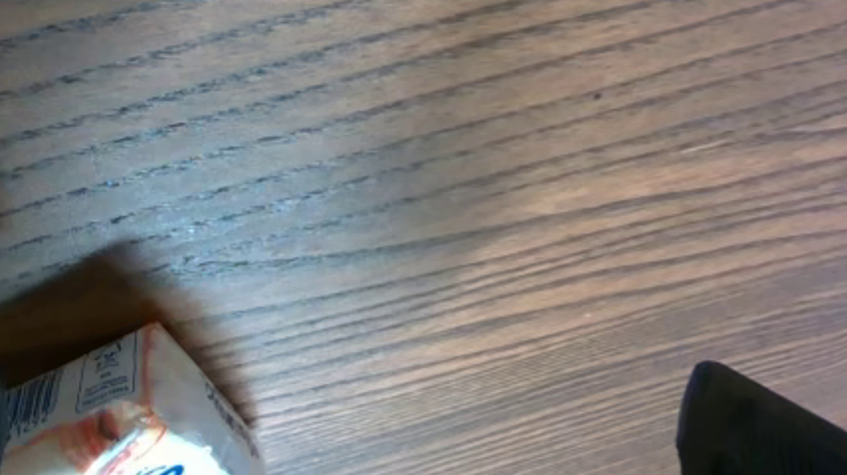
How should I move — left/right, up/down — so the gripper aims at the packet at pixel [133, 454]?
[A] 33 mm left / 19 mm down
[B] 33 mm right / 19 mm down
[A] 33 mm left / 19 mm down
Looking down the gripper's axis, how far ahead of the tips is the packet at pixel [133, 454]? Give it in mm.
6 mm
